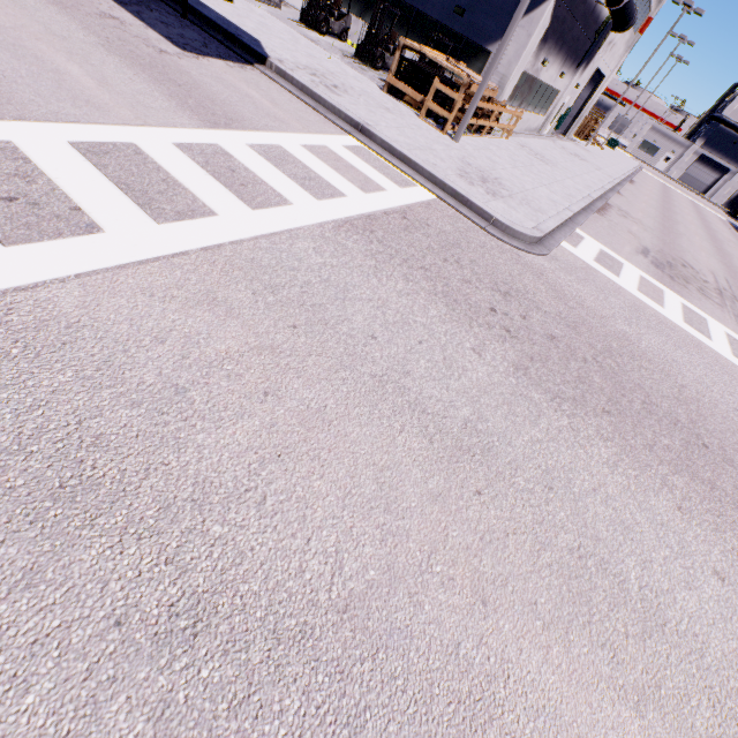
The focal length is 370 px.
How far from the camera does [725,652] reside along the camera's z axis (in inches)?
134

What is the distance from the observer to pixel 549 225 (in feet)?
32.7

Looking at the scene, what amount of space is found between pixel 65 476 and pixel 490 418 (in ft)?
12.7

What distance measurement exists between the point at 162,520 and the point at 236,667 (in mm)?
971

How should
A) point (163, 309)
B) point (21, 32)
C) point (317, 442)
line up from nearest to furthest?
point (317, 442), point (163, 309), point (21, 32)

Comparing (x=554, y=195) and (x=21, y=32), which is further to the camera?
(x=554, y=195)

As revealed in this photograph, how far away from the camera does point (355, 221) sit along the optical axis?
6.31 m

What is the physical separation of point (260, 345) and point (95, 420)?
4.88ft

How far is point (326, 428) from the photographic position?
132 inches

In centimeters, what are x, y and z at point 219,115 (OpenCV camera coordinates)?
(-286, -485, 707)

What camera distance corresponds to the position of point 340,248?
553 centimetres

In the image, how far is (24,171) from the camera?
4.04 meters

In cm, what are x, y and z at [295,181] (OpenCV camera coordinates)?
(-128, -327, 645)

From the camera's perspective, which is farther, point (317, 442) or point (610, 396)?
point (610, 396)

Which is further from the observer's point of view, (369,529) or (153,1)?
(153,1)

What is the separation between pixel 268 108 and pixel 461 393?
26.6 ft

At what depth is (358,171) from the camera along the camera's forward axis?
313 inches

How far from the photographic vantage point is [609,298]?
880 centimetres

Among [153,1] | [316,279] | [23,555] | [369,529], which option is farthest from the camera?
[153,1]

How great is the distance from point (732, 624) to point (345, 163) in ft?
30.1

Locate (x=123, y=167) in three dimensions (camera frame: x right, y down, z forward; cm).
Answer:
(-317, -261, 478)

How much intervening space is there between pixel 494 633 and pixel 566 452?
7.93ft

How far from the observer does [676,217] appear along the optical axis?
86.0 feet
